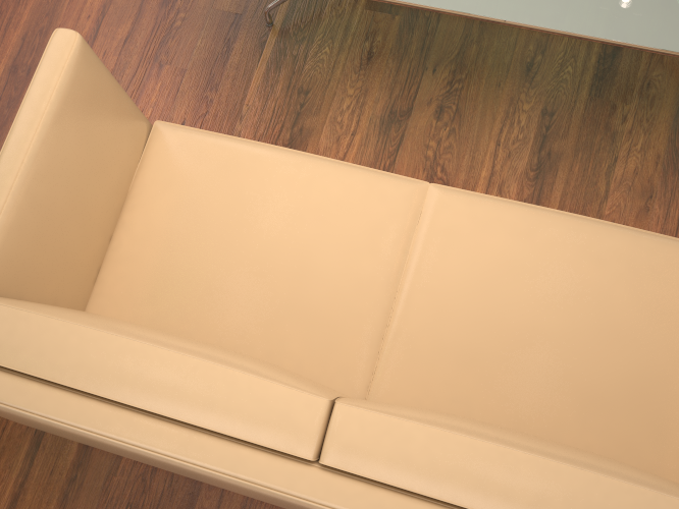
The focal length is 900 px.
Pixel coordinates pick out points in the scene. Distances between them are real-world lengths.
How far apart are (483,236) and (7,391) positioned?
1138 mm

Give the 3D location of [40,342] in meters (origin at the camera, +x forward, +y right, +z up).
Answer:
(1.78, -0.60, -0.18)

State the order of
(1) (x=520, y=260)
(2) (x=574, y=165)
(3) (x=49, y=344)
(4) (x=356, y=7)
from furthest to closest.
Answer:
(4) (x=356, y=7)
(2) (x=574, y=165)
(1) (x=520, y=260)
(3) (x=49, y=344)

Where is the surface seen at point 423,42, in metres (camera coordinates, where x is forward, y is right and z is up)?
(2.88, 0.26, 0.67)

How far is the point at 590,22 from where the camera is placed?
2.20m

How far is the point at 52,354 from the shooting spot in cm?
177

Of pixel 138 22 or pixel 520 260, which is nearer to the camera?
pixel 520 260

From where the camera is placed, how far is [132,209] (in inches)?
91.8

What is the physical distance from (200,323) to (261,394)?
0.56 m

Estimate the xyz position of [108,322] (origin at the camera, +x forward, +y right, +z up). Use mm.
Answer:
(1813, -470, -138)

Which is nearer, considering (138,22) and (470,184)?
(470,184)

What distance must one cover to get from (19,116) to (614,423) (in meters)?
1.50

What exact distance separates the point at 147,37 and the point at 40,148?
1.11 m

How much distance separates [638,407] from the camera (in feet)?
6.63

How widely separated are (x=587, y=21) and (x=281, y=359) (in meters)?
1.09

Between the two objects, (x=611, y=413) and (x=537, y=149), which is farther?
(x=537, y=149)

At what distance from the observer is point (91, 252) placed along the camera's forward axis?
7.39ft

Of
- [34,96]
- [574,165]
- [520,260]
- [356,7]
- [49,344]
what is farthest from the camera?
[356,7]

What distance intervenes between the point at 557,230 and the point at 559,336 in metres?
0.26

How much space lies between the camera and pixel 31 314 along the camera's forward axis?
1794 millimetres

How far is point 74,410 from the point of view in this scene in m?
1.75

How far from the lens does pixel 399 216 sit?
2239 millimetres

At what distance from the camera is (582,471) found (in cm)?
158
